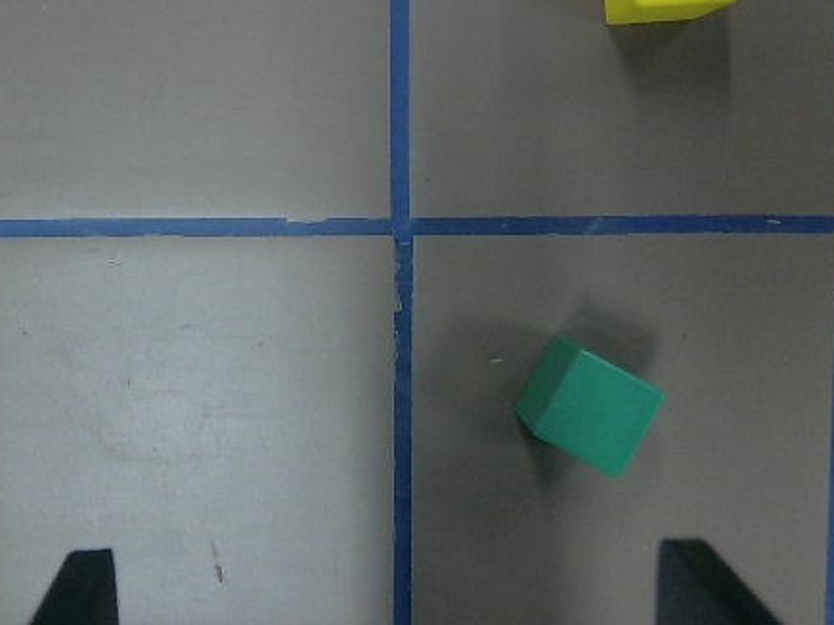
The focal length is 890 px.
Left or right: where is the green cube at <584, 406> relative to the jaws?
right
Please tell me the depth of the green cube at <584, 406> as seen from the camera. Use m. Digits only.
0.435
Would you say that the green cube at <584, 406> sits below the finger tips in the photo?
no
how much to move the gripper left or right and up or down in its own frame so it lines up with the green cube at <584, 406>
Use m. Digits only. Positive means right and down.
0.119, 0.052
